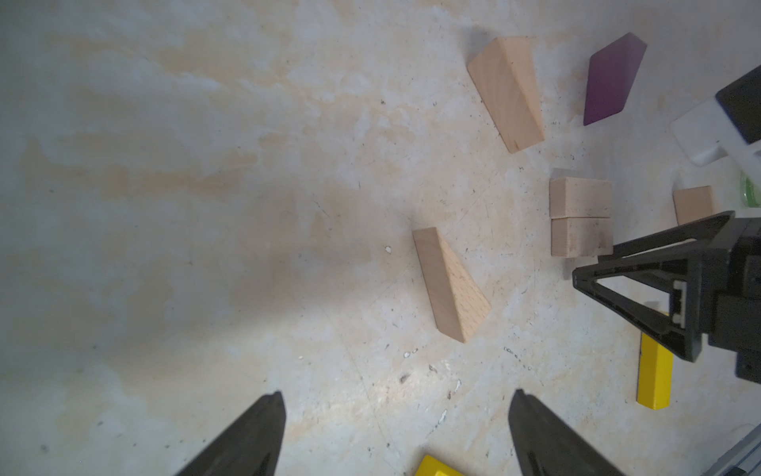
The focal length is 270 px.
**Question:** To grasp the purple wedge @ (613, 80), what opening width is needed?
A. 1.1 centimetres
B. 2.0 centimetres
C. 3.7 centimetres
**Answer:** C.

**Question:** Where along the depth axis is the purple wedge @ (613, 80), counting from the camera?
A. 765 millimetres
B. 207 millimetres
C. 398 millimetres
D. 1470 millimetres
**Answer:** B.

